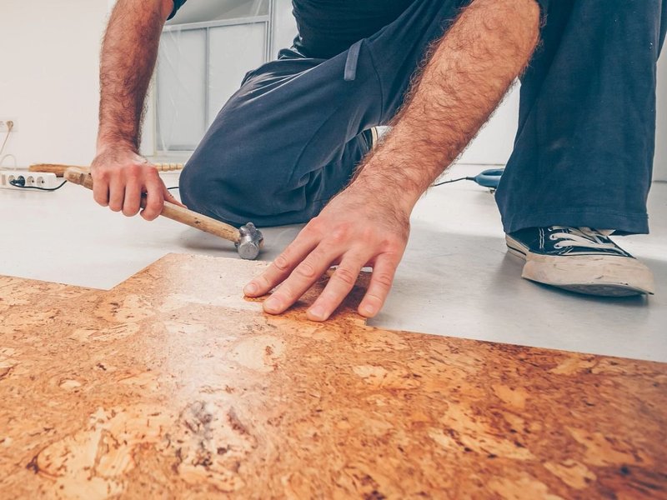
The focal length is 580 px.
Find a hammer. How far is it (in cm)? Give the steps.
Pixel: (194, 219)
Opposite edges: (66, 171), (261, 246)
Span in the image = √((261 − 66)² + (246 − 171)²) = 209 px
True span ≈ 29.4 cm
Distance from the camera = focal length × true span / span in the image = 580 × 29.4 / 209 = 81.6 cm
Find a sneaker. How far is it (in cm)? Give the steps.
Pixel: (580, 261)
Opposite edges: (505, 239), (652, 282)
Span in the image = √((652 − 505)² + (282 − 239)²) = 153 px
True span ≈ 19.1 cm
Distance from the camera = focal length × true span / span in the image = 580 × 19.1 / 153 = 72.4 cm
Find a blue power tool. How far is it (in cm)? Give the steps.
Pixel: (481, 178)
Opposite edges: (432, 186), (501, 176)
Span in the image = √((501 − 432)² + (186 − 176)²) = 70 px
True span ≈ 19.1 cm
Distance from the camera = focal length × true span / span in the image = 580 × 19.1 / 70 = 158.3 cm
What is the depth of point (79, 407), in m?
0.482
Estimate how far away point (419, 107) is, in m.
0.687
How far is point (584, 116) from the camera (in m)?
0.761
